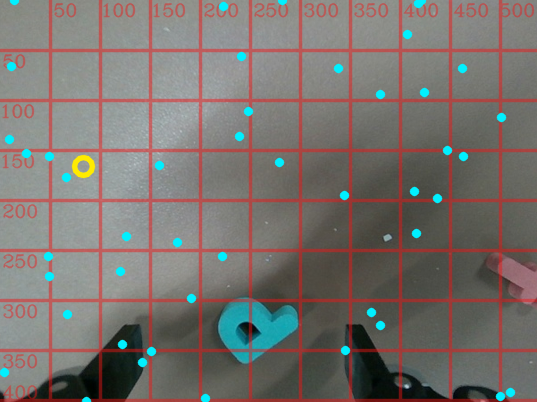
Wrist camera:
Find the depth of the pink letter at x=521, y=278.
15.1 cm
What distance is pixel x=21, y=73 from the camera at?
13.7 cm
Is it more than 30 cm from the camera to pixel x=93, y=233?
No
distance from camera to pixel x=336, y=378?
16.1 cm
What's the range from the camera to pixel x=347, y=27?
14.0 cm
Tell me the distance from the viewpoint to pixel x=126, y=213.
14.6 cm
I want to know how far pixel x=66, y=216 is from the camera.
14.6 cm
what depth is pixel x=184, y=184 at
14.6 cm
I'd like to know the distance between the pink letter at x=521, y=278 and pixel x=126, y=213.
17.3 cm
